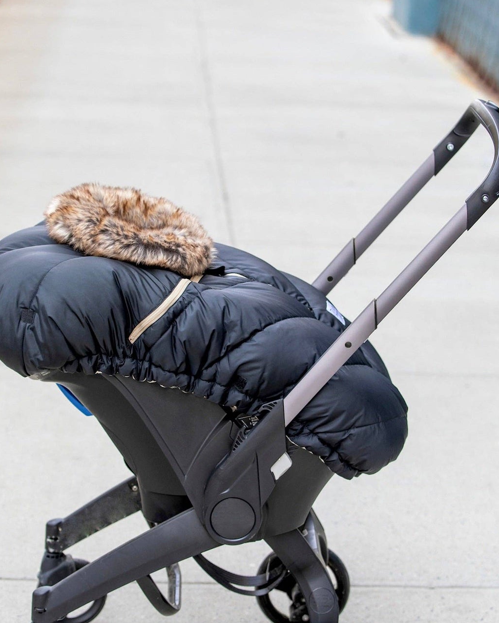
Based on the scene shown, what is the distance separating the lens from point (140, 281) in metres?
2.18

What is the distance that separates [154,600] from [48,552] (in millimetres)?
334

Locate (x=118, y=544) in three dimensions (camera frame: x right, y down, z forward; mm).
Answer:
(-377, 669, 3108)

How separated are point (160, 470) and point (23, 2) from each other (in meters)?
9.79

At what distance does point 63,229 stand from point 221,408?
50cm

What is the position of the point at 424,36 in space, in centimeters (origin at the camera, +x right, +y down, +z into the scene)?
(173, -271, 1090)

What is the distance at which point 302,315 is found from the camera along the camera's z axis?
239 centimetres

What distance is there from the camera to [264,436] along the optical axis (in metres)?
2.23

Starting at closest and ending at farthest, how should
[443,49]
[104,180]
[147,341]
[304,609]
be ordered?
[147,341] < [304,609] < [104,180] < [443,49]

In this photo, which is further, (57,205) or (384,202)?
(384,202)

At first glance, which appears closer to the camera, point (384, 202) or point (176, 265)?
point (176, 265)

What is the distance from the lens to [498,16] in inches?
357

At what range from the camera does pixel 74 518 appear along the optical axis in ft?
8.65

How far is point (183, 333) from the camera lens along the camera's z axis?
6.99 ft

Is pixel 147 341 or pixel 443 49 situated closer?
pixel 147 341

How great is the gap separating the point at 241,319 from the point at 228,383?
131mm

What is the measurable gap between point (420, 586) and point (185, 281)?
50.7 inches

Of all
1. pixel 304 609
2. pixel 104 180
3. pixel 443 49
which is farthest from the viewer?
pixel 443 49

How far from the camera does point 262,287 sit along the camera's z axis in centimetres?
235

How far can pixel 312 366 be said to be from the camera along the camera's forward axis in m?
2.25

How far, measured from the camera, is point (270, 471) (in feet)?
7.46

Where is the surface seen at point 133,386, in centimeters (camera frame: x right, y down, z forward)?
(-24, 15, 221)

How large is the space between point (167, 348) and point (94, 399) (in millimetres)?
267
